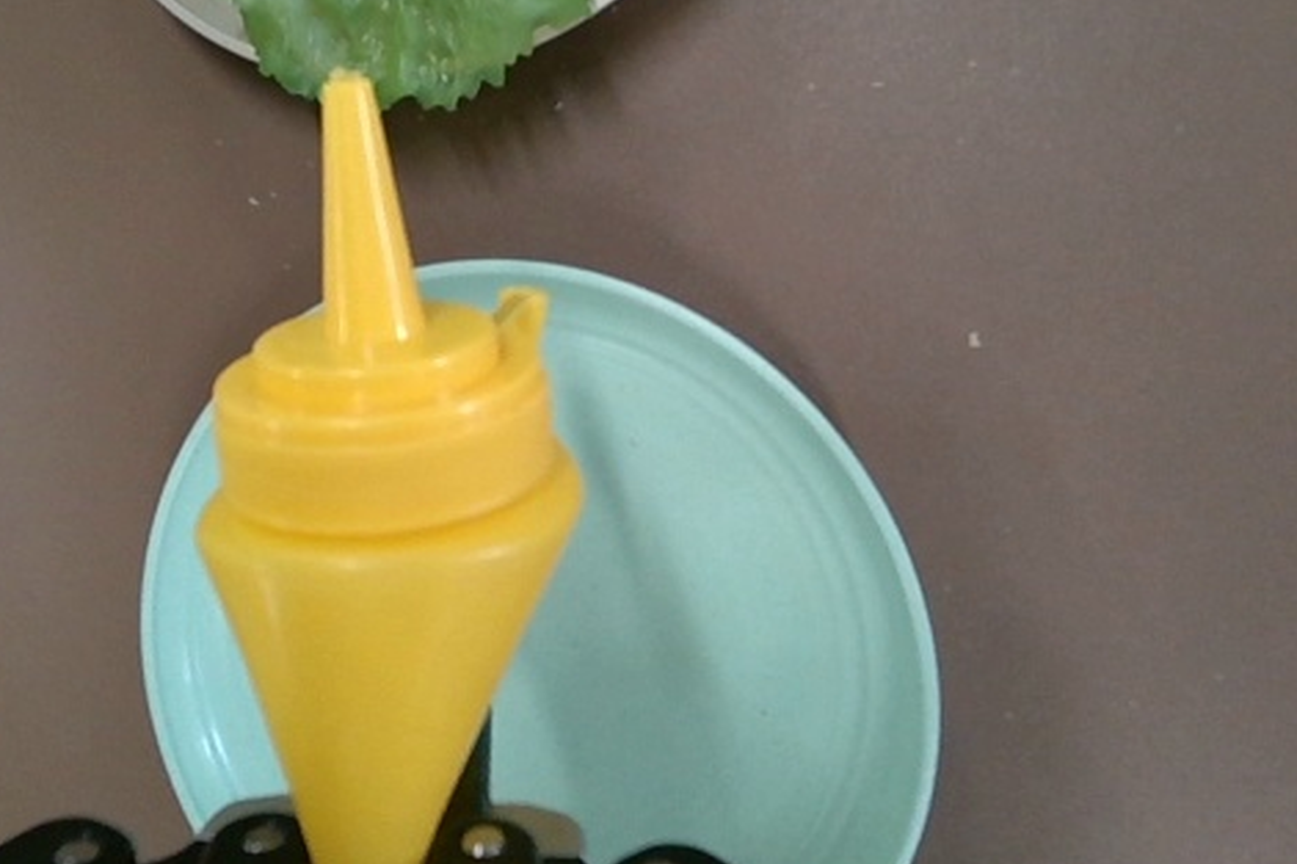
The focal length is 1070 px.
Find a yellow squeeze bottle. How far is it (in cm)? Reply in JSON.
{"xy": [390, 520], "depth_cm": 11.4}
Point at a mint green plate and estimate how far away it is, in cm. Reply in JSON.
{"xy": [721, 685], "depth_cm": 25.9}
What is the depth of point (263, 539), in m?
0.115
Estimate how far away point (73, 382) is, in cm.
32.0
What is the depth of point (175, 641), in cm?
29.1
